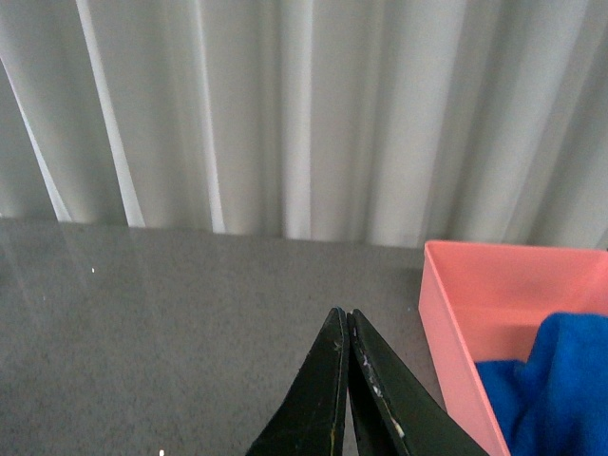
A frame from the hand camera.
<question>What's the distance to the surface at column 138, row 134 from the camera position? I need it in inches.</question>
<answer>24.6 in.</answer>
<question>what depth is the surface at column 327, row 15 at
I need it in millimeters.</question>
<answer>503 mm.</answer>
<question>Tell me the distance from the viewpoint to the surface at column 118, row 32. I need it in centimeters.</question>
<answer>54.1 cm.</answer>
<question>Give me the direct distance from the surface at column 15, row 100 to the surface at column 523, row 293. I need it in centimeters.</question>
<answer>84.4 cm.</answer>
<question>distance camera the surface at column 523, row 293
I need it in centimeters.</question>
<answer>52.5 cm.</answer>
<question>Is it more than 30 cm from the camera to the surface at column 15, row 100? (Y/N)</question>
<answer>Y.</answer>
